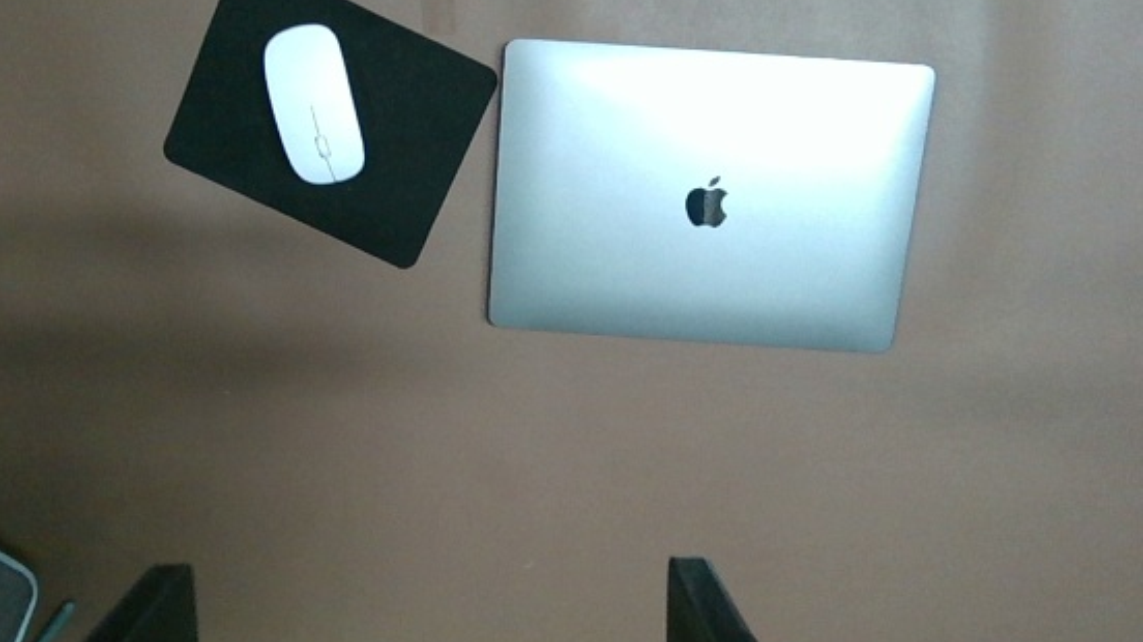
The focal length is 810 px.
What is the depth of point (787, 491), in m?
0.63
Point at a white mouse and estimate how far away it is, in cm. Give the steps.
Position in the image: (311, 100)
Endpoints: (294, 28), (331, 183)
Span in pixels = √((331 - 294)² + (183 - 28)²) = 159 px
Physical span ≈ 11.1 cm
Depth = focal length × physical span / span in pixels = 810 × 11.1 / 159 = 56.5 cm
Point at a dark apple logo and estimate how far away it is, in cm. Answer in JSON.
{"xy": [702, 201], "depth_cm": 58.3}
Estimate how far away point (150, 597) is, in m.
0.13
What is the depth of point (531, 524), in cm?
64.7
